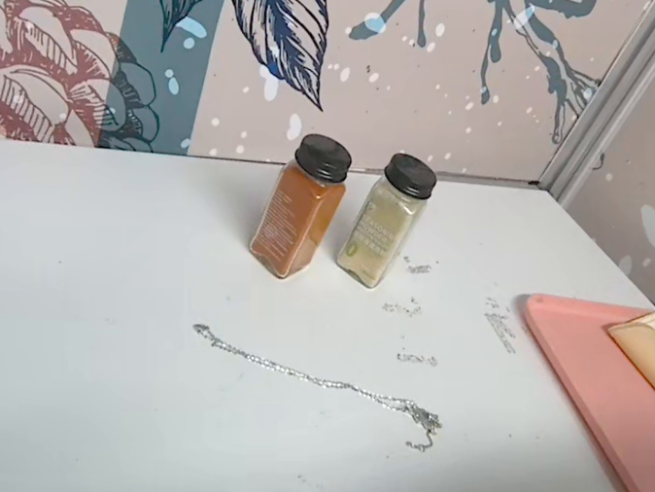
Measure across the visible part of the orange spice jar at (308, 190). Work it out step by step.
True span: about 11.4 cm
Edges: (273, 273), (331, 138)
Span in pixels = sqrt((331 - 273)^2 + (273 - 138)^2) = 147 px
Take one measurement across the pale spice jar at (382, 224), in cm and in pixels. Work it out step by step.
True span: about 11.0 cm
Edges: (354, 276), (418, 159)
Span in pixels = sqrt((418 - 354)^2 + (276 - 159)^2) = 133 px
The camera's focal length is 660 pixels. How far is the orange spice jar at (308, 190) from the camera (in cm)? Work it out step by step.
Distance = focal length * true span / span in pixels = 660 * 11.4 / 147 = 51.2 cm
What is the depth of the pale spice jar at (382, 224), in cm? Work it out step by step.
Distance = focal length * true span / span in pixels = 660 * 11.0 / 133 = 54.6 cm
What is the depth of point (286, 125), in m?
0.700
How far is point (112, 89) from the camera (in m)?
0.584
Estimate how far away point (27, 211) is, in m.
0.476
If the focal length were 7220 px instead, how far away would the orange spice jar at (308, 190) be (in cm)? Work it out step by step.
Distance = focal length * true span / span in pixels = 7220 * 11.4 / 147 = 559.9 cm
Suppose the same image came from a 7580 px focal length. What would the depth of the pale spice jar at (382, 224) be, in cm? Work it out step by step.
Distance = focal length * true span / span in pixels = 7580 * 11.0 / 133 = 626.9 cm
